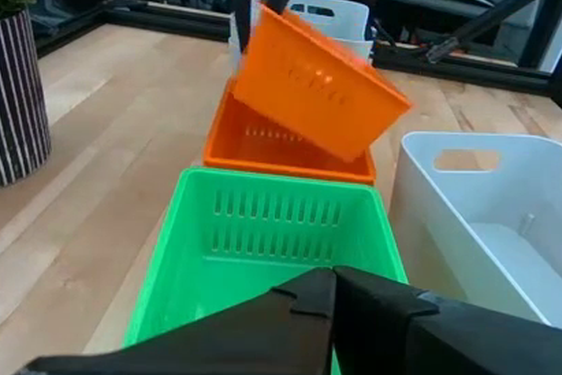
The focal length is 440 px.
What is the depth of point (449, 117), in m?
0.582
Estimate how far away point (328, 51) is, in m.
0.309
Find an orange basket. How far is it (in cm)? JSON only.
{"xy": [316, 91], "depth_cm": 32.8}
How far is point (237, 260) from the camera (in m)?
0.296
